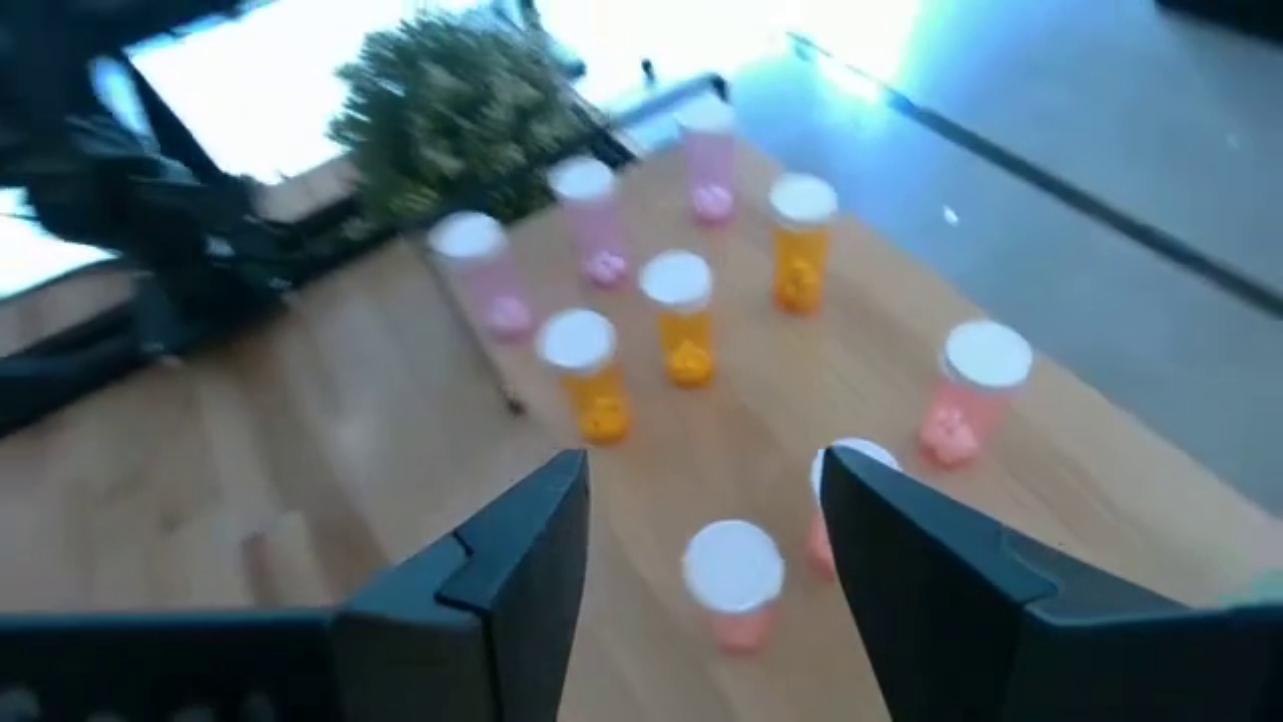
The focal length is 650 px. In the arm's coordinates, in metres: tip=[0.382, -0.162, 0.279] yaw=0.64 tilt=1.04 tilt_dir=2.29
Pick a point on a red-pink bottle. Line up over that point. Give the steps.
Red-pink bottle: at (732, 572)
Spot straight below the gripper: (734, 596)
Error right in the image ~ 0.000 m
Error up in the image ~ 0.006 m
Image right, in the arm's axes = (cos(yaw), sin(yaw)) = (cos(0.64), sin(0.64)) = (0.802, 0.597)
Image up, in the arm's axes = (-sin(yaw), cos(yaw)) = (-0.597, 0.802)
Move = error right * image right + error up * image up = 0.000 * (0.802, 0.597) + 0.006 * (-0.597, 0.802) = (-0.004, 0.005) m
New position = tip + move = (0.382, -0.162) + (-0.004, 0.005) = (0.378, -0.157) m
Distance to move = sqrt((-0.004)**2 + 0.005**2) = 0.006 m
Lined up already (within 0.02 m)? 0.006 < 0.02, so yes
